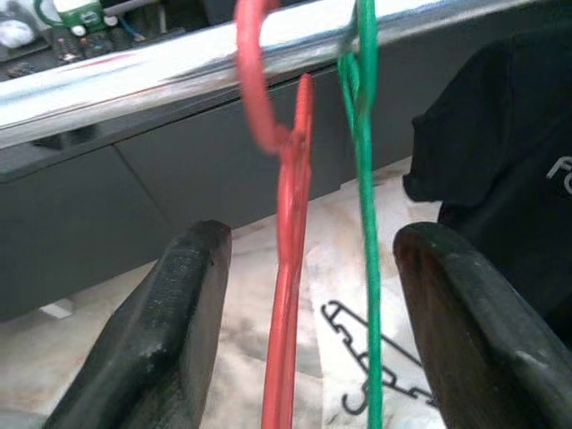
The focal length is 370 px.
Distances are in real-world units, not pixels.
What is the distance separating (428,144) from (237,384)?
69.5 centimetres

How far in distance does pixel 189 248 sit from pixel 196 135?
1.688 ft

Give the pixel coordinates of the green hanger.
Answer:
(364, 222)

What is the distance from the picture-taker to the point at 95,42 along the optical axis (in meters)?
0.667

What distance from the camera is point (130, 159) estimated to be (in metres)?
0.547

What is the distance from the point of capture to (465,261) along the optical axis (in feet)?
0.232

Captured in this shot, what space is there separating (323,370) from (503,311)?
0.850 metres

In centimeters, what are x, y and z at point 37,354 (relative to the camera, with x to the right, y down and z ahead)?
(-65.9, 36.5, 93.4)

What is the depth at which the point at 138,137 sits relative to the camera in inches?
20.85

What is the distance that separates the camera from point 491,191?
413 millimetres

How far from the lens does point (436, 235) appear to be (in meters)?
0.083

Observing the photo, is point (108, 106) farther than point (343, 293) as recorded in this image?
No

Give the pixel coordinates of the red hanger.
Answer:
[288, 269]

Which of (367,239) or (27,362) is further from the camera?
(27,362)

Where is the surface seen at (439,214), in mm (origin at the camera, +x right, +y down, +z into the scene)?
(214, 2, 521)

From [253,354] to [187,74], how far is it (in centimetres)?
84.6

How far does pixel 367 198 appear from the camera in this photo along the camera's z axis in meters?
0.145

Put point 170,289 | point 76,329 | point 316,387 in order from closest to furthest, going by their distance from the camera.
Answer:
point 170,289 < point 316,387 < point 76,329

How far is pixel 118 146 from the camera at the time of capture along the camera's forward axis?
529 mm
